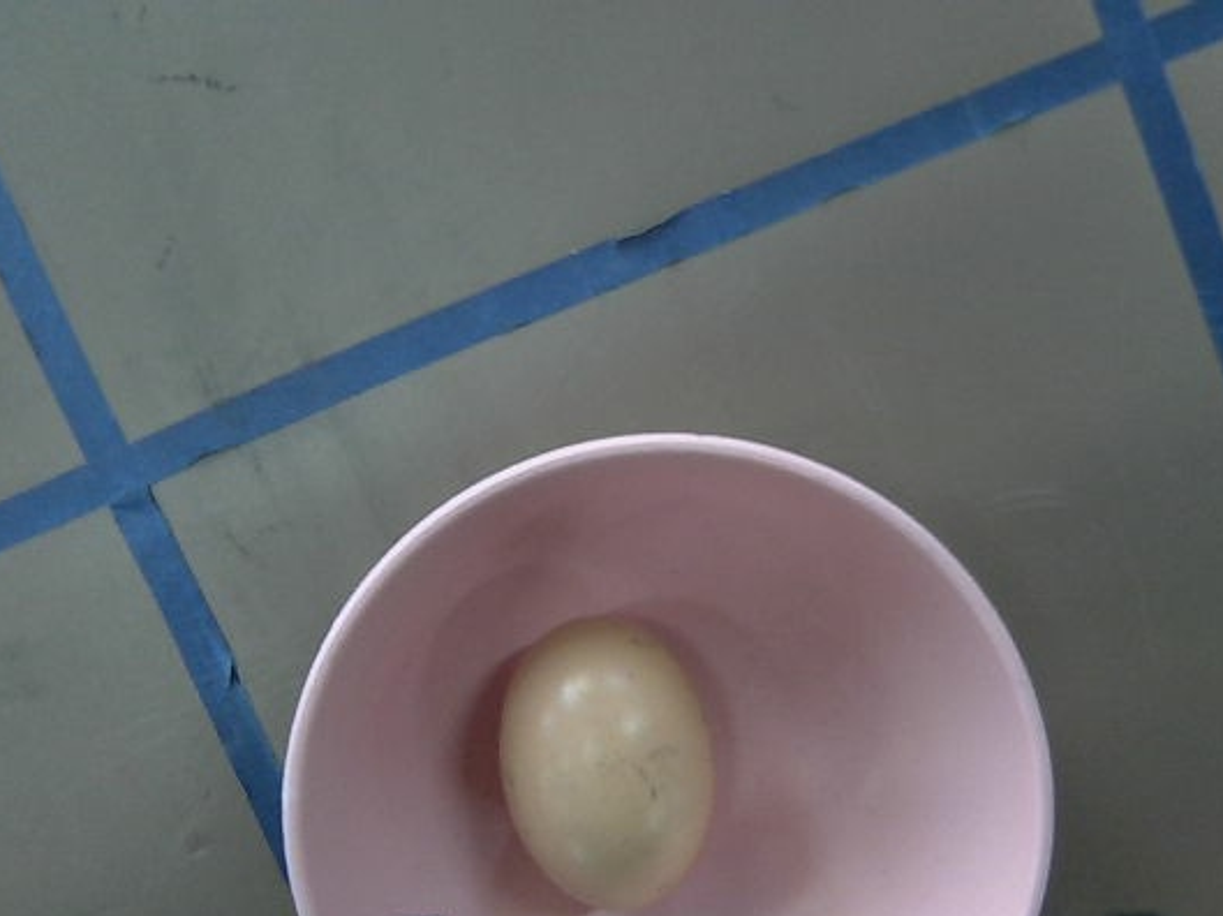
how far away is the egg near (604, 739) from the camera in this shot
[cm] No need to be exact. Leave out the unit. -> 21
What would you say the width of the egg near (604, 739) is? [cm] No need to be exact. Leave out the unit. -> 4
